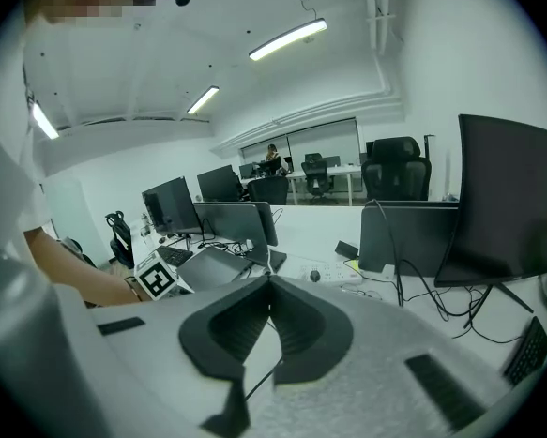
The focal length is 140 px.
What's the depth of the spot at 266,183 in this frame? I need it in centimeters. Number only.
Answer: 153.2
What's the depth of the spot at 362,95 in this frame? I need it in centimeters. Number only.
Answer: 165.2
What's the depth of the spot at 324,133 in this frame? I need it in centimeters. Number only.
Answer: 294.6
